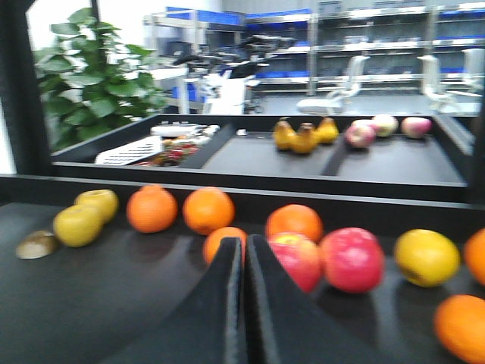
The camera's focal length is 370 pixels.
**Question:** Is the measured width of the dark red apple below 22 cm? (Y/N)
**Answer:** Y

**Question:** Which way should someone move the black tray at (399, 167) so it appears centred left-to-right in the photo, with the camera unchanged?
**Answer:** left

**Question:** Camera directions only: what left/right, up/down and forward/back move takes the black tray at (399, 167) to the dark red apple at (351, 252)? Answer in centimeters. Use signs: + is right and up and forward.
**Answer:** [-30.0, -12.3, -55.3]

